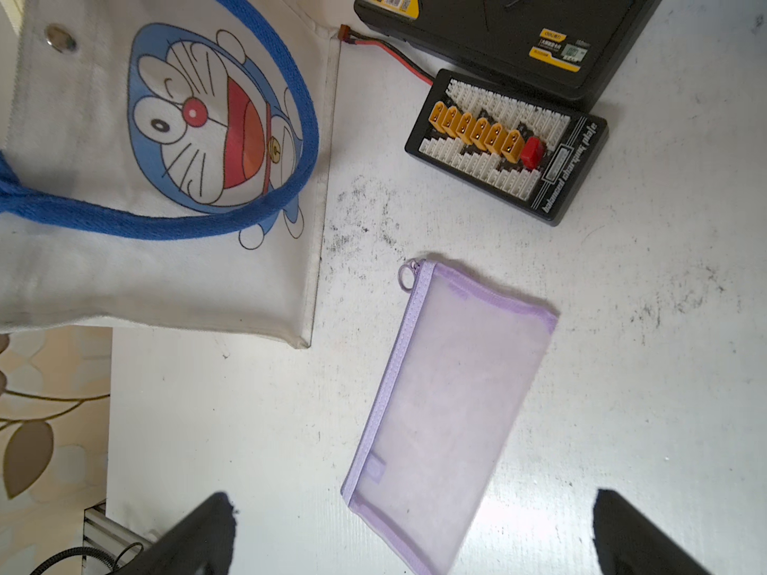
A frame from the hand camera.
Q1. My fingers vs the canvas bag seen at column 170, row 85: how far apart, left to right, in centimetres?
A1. Close to 15.2 cm to the left.

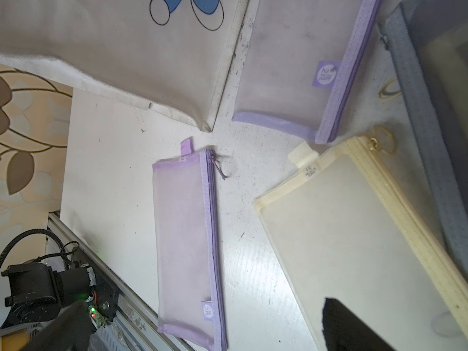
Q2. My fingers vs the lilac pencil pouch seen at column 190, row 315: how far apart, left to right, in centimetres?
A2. Close to 1.6 cm to the left.

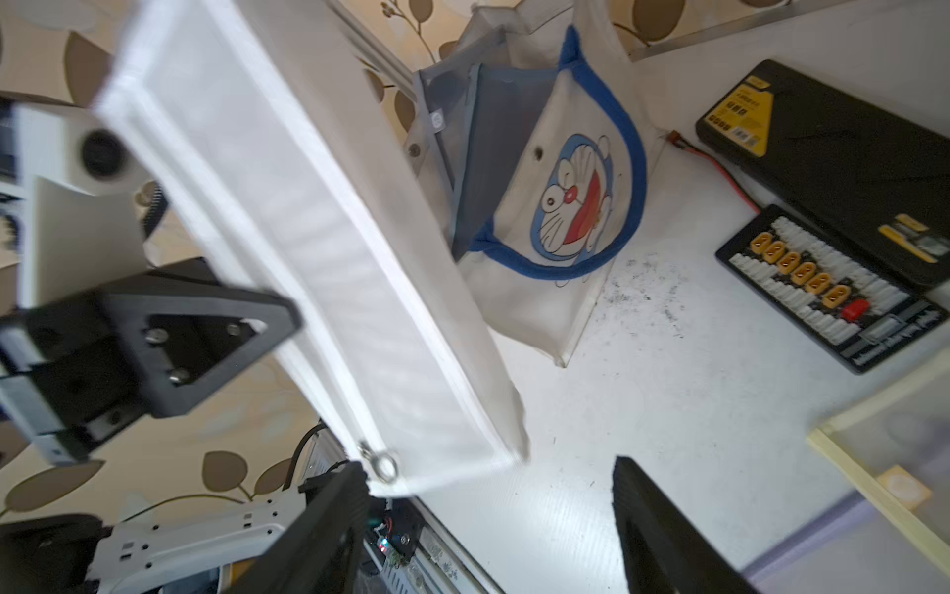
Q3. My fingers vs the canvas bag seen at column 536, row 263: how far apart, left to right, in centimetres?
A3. Close to 4.7 cm to the right.

